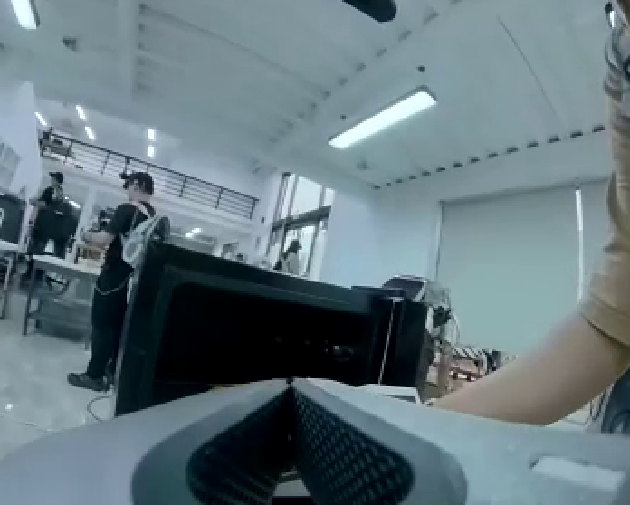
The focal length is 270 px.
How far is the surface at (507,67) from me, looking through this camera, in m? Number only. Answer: 1.663
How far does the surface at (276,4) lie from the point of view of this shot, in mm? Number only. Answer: 1498
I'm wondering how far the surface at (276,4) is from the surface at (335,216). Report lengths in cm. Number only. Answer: 379.2
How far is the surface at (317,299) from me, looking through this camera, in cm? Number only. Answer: 37.7
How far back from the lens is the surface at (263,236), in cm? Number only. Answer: 520.9
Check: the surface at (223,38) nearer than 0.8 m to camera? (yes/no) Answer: No.
